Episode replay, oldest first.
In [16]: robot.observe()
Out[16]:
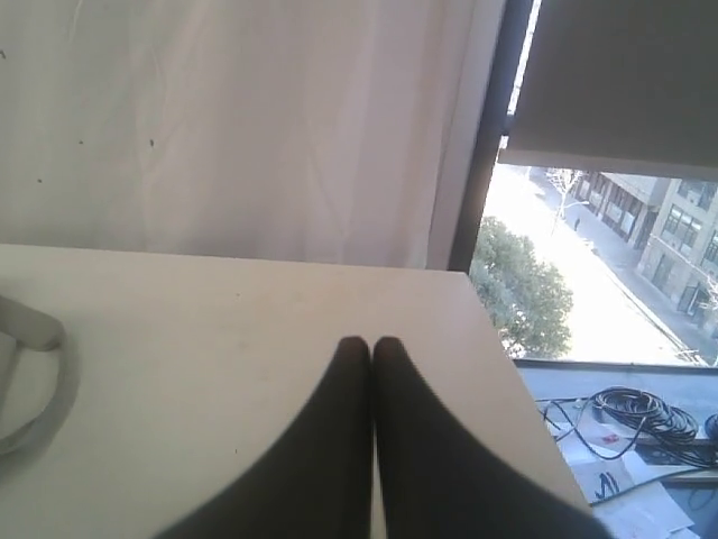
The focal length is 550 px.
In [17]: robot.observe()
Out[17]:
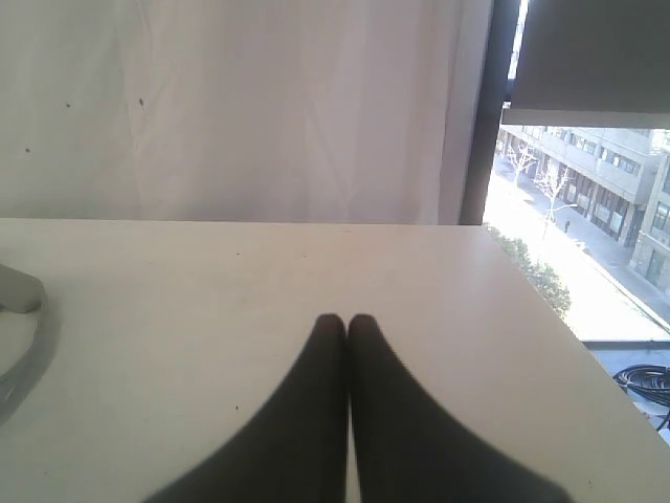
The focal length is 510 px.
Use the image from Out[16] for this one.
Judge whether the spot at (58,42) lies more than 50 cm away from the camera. yes
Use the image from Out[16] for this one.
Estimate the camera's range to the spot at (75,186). Looking through the camera, the spot at (75,186) is about 80.8 cm away.
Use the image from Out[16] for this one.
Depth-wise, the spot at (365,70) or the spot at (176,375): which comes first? Between the spot at (365,70) and the spot at (176,375), the lens is nearest to the spot at (176,375).
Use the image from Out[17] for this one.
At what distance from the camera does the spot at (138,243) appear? The spot at (138,243) is at a depth of 67.9 cm.
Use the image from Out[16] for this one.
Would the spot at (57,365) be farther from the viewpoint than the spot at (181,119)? no
